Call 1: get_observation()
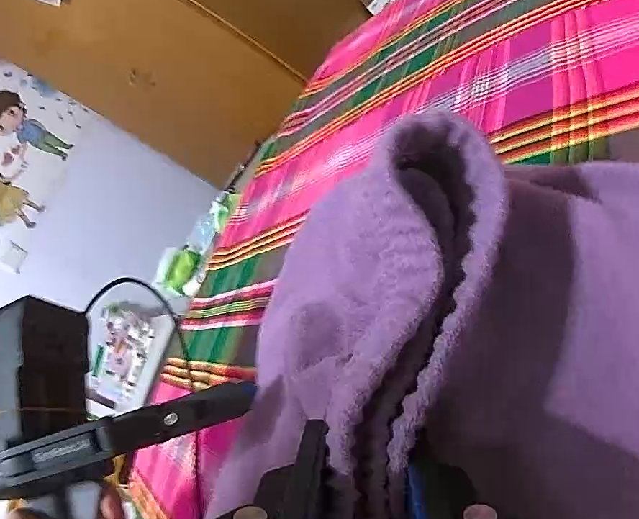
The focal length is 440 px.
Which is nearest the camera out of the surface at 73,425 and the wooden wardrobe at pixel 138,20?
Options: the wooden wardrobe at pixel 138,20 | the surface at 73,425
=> the surface at 73,425
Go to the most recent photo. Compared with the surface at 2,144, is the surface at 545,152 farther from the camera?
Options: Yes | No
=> No
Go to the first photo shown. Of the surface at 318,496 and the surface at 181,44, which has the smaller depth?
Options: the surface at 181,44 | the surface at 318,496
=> the surface at 318,496
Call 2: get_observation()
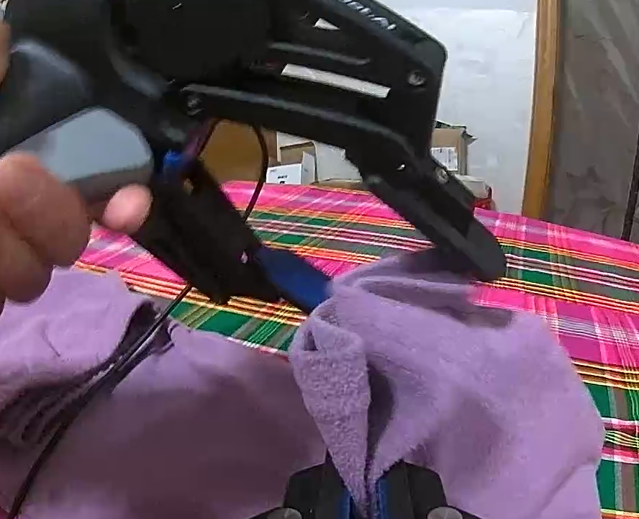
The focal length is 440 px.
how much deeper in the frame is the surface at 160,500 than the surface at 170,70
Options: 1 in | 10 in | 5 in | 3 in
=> 3 in
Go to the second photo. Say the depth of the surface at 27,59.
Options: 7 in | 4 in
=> 4 in
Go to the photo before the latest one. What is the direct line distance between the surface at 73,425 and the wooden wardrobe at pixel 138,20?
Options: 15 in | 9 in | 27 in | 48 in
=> 48 in
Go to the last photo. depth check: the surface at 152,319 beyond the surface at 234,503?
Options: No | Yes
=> Yes
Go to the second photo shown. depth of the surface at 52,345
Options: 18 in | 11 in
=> 11 in
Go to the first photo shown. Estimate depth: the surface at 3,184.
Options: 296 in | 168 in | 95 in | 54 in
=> 54 in
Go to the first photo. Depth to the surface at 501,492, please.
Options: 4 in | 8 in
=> 4 in
